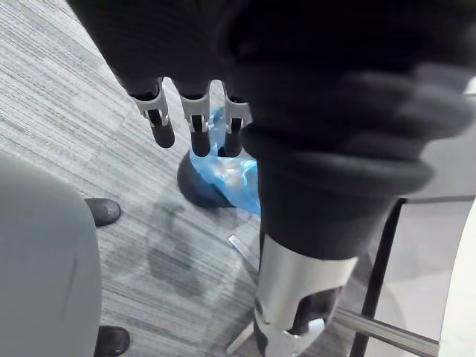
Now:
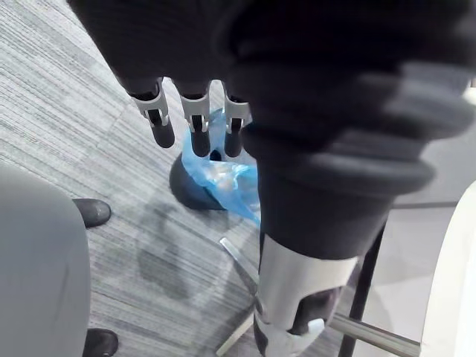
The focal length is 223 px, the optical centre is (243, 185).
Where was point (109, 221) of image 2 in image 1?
[119, 220]
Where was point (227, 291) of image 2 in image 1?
[237, 289]
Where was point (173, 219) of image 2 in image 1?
[182, 217]
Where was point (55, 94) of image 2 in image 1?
[64, 96]
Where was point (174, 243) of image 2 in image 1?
[183, 241]
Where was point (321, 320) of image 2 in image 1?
on the gripper
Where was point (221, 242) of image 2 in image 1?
[230, 239]
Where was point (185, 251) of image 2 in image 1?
[194, 249]
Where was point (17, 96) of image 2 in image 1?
[27, 98]
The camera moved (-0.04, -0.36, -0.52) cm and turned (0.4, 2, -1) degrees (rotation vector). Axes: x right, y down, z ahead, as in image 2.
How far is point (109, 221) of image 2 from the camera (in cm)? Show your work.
Match in image 1: (119, 220)
Lens distortion: small
With the camera's turn undone = (119, 220) rotated by (-0.4, -2, 1) degrees = (108, 220)
Disparity in x = 108 − 109 = -1 px, too small to triangulate
Depth ≈ 53.1 cm
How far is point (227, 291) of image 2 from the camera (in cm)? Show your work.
Match in image 1: (237, 289)
Lens distortion: small
With the camera's turn undone = (237, 289) rotated by (-0.4, -2, 1) degrees = (227, 291)
Disparity in x = 227 − 227 = 0 px, too small to triangulate
Depth ≈ 67.0 cm
